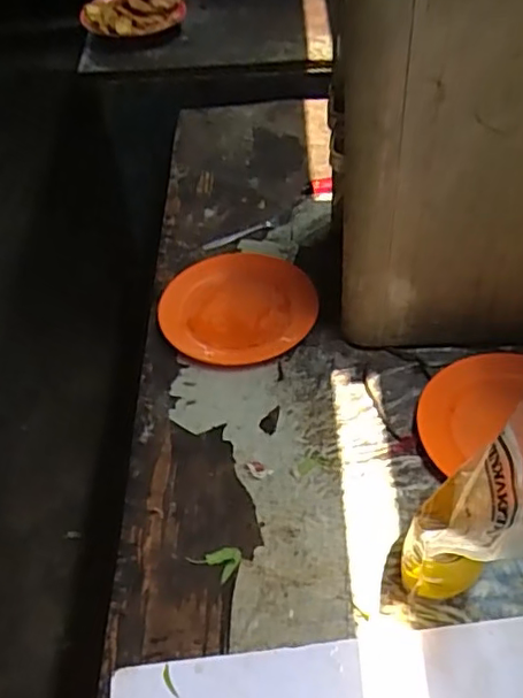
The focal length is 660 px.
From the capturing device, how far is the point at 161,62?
128.2 cm

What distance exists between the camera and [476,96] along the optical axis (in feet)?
2.215

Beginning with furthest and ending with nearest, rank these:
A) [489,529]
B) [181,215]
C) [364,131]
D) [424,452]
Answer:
[181,215], [424,452], [364,131], [489,529]

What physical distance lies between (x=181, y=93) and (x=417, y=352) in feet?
2.361

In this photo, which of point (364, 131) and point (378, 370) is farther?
point (378, 370)

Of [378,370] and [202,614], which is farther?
[378,370]

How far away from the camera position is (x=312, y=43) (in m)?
1.342

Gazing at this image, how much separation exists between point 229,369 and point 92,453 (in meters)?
0.897

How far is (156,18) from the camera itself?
1.296 m

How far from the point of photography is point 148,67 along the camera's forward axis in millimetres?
1286

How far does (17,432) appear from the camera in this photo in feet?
5.686

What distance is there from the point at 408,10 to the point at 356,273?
296mm

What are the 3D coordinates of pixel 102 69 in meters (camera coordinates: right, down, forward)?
(-0.285, -0.492, 1.264)

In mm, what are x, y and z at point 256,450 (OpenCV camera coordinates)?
(-6, 125, 785)

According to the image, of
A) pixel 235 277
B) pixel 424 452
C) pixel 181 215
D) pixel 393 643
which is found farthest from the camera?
pixel 181 215

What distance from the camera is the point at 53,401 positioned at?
1801 millimetres

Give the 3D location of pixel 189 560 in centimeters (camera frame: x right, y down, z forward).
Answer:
(-7.9, 23.3, 69.6)

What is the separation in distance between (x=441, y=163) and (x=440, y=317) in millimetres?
206

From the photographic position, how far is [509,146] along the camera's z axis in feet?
2.362

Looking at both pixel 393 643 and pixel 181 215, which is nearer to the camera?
pixel 393 643

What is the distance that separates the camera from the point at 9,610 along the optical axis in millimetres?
1401

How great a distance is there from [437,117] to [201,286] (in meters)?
0.407

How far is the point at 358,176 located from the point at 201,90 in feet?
2.158
